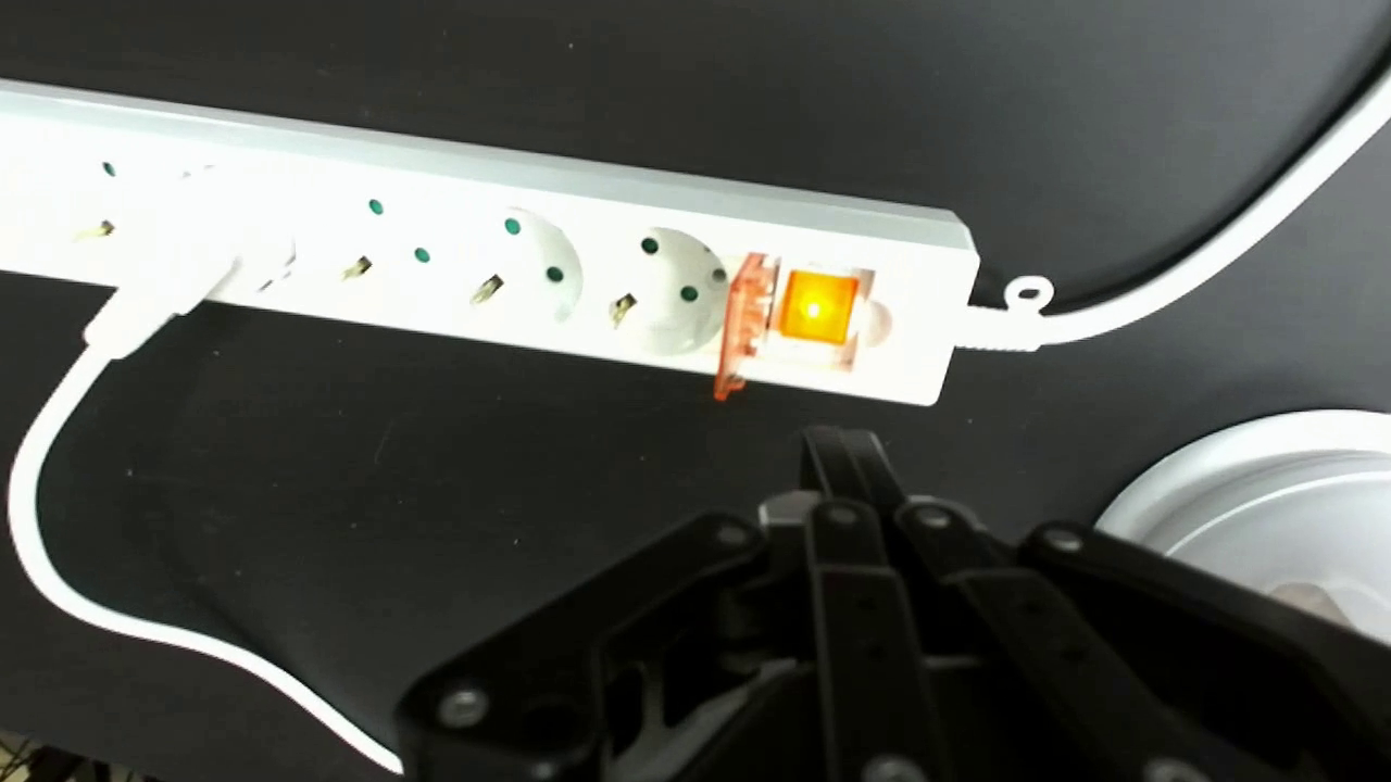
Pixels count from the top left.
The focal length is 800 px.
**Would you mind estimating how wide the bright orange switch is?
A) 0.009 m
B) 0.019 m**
B

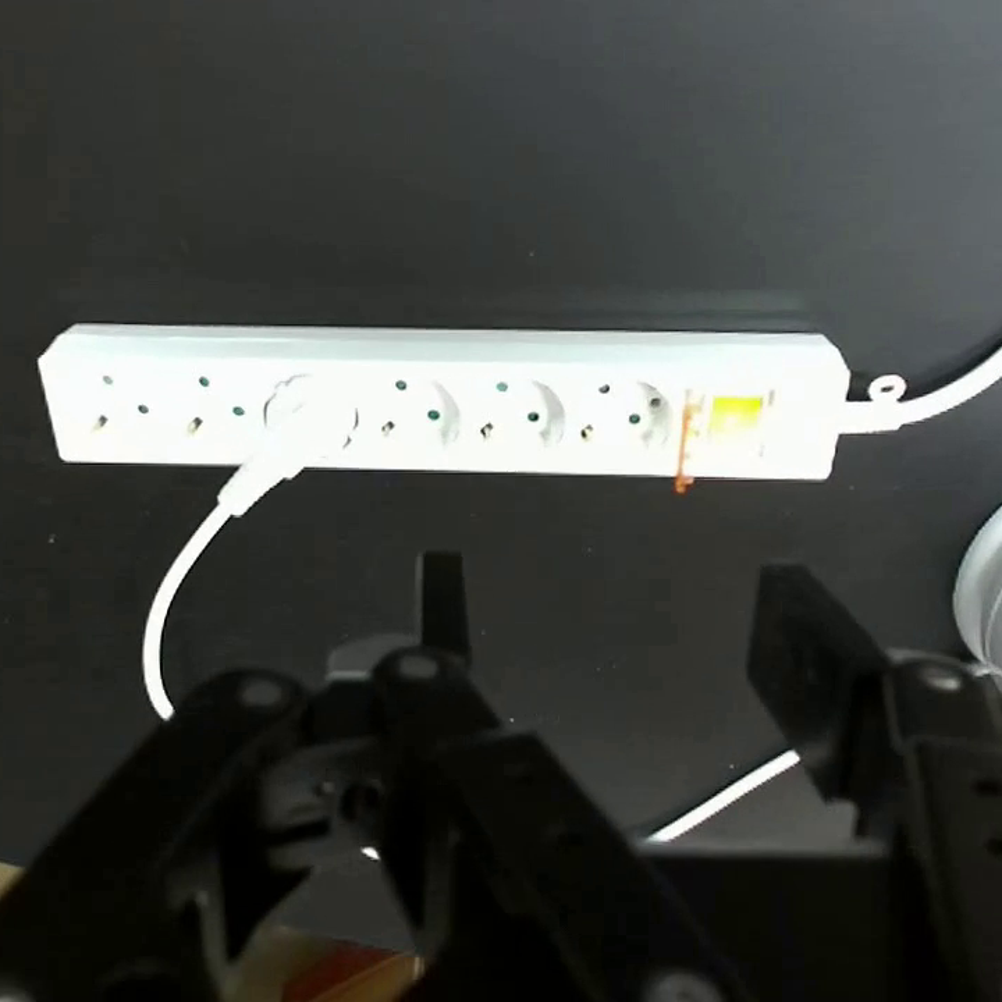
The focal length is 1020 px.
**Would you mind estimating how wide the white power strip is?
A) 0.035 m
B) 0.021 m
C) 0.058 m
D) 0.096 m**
C

